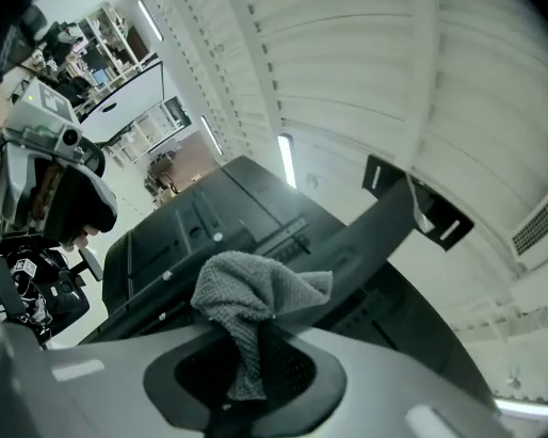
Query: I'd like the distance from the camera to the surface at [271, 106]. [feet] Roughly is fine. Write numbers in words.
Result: six feet
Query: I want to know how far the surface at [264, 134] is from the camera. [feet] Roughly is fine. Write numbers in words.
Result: nine feet
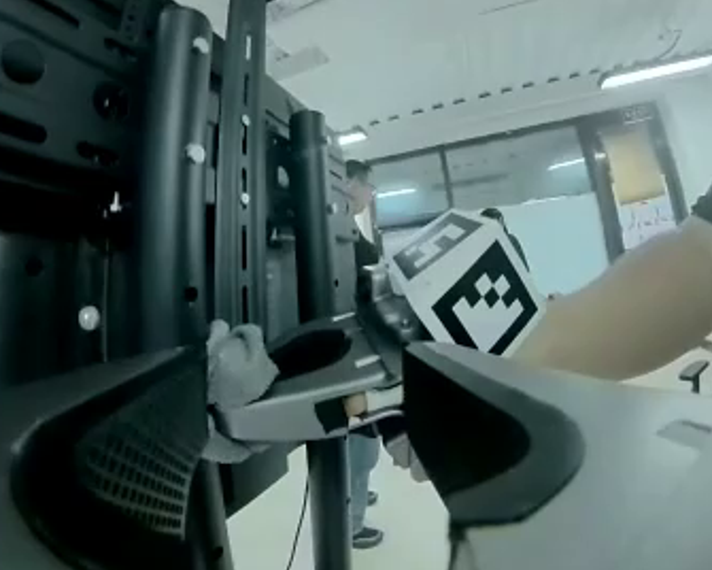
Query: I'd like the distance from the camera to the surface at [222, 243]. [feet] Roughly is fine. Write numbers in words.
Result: one foot
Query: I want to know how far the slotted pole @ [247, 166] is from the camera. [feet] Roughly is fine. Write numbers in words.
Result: one foot
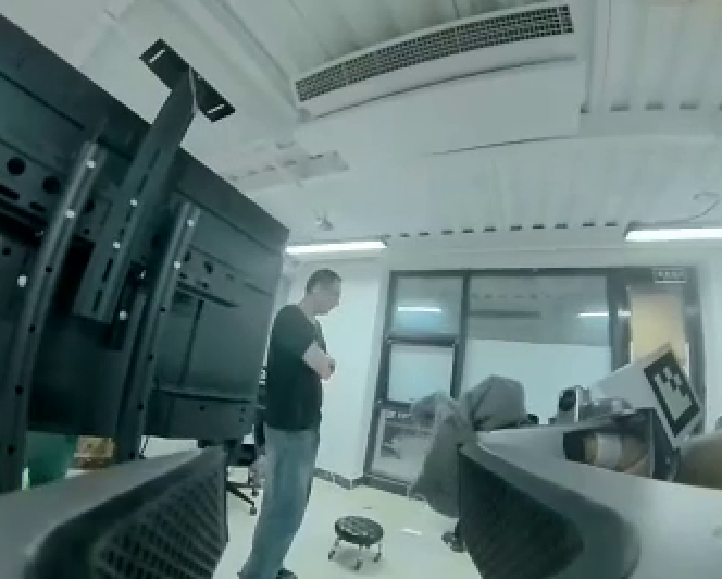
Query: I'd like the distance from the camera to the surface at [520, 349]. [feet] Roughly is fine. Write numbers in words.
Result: eleven feet
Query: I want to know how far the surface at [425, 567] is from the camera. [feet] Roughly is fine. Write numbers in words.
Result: six feet
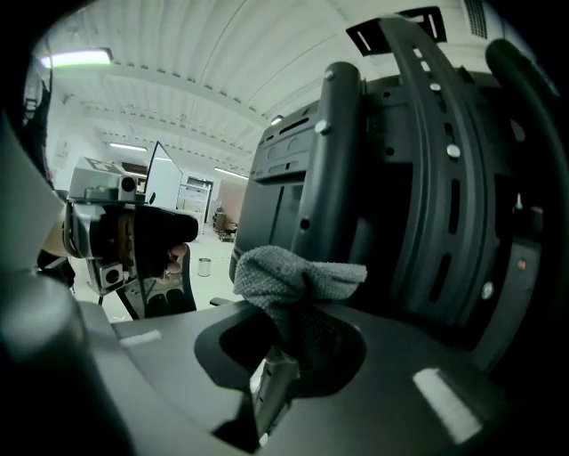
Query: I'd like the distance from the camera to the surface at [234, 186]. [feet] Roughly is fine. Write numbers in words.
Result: seventeen feet
